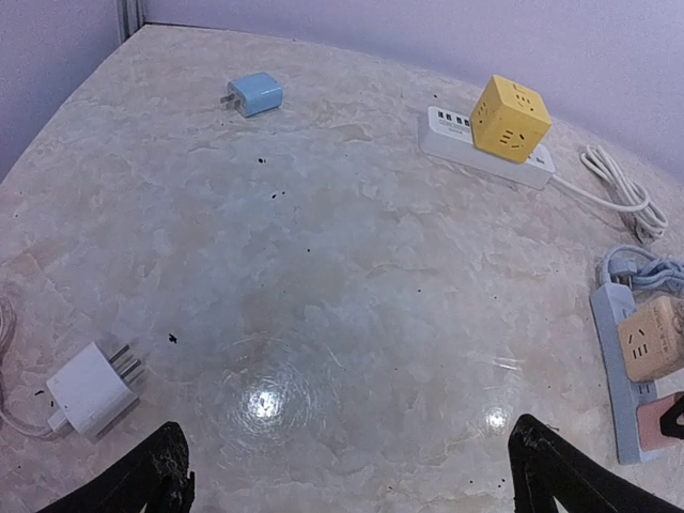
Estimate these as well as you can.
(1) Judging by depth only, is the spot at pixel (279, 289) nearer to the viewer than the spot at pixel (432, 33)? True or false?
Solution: True
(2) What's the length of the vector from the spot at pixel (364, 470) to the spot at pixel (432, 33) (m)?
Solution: 0.536 m
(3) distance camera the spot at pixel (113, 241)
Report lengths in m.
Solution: It's 0.252 m away.
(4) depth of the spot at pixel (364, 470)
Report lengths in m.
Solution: It's about 0.206 m away.
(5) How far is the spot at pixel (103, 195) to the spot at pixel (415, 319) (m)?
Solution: Roughly 0.272 m in a straight line.
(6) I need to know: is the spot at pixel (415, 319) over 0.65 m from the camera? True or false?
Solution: False
